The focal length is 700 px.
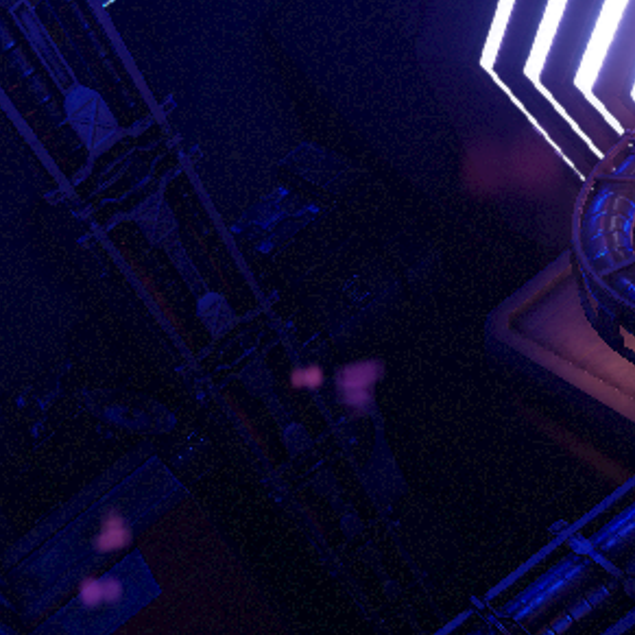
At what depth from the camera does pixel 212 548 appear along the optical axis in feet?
101

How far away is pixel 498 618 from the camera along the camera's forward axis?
1485 centimetres

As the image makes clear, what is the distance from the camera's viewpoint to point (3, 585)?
3351cm

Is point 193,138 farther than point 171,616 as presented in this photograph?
Yes

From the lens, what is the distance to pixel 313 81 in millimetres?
64009

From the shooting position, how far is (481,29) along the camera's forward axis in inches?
1331

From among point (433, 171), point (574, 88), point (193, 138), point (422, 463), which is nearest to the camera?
point (574, 88)

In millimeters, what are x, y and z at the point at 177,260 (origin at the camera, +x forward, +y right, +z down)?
(15348, -3078, -1132)

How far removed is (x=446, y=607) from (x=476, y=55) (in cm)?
2734

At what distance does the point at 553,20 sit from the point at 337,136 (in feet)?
118

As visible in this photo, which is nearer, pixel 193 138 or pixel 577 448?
pixel 577 448

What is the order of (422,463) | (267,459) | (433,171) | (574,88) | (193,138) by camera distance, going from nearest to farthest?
1. (267,459)
2. (574,88)
3. (422,463)
4. (433,171)
5. (193,138)

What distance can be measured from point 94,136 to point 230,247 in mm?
3745

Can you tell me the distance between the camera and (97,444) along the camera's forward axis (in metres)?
56.2

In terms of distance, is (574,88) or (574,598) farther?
(574,88)

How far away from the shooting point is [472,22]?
34129 mm

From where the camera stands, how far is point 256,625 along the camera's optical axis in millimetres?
27159

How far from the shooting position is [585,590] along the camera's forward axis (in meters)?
15.0

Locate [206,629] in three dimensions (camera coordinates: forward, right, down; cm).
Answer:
(2774, -475, 1339)

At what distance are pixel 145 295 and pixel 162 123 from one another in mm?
3383

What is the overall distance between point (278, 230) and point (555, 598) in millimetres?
53626

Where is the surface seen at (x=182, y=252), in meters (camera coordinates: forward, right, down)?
(15.29, -2.97, -1.30)

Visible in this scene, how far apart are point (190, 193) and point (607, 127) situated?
2054 centimetres
